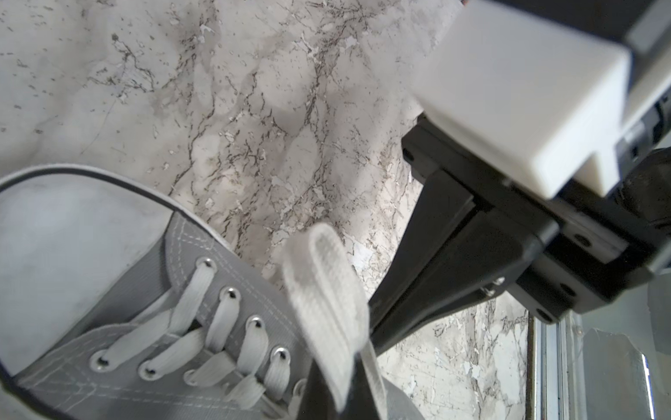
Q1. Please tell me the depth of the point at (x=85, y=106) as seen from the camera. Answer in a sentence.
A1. The point at (x=85, y=106) lies at roughly 15.6 cm from the camera.

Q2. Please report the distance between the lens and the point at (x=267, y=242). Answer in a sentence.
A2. The z-distance from the camera to the point at (x=267, y=242) is 19.0 cm.

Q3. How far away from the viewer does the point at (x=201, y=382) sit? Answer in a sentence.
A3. The distance from the camera to the point at (x=201, y=382) is 11.8 cm.

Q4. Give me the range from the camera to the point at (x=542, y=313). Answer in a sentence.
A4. The point at (x=542, y=313) appears at a camera distance of 12.7 cm.

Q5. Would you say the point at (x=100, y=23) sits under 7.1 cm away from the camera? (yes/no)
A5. no

